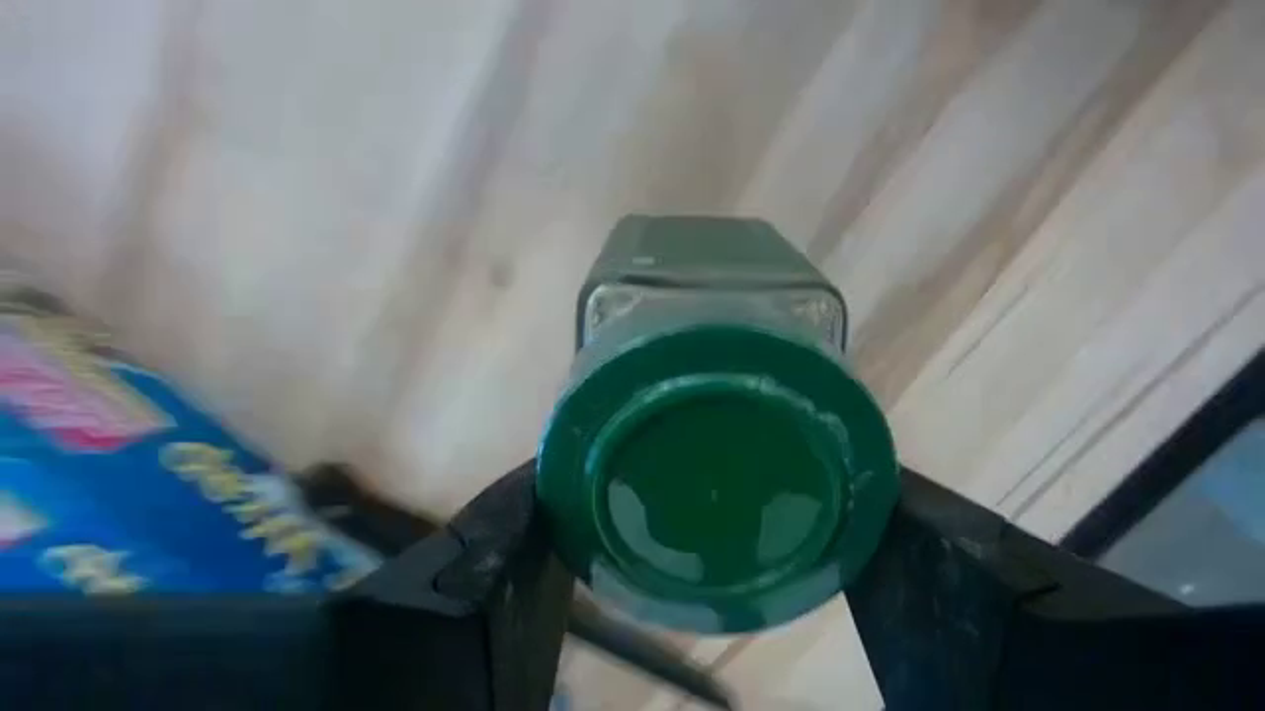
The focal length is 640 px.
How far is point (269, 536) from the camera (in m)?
0.225
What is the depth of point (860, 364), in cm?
22.5
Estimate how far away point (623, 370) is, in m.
0.073
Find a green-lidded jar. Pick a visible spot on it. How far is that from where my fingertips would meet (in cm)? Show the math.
Where the fingertips would meet: at (696, 472), depth ≈ 11.0 cm
Green-lidded jar: at (718, 486), depth ≈ 7.5 cm
Forward = object depth - fingertip depth = 7.5 - 11.0 = -3.5 cm
Right of the fingertips ≈ -0.1 cm
Down from the fingertips ≈ -0.4 cm
Straight-line distance = sqrt(forward^2 + right^2 + down^2) = sqrt((-3.5)^2 + (-0.1)^2 + (-0.4)^2) = 3.5 cm
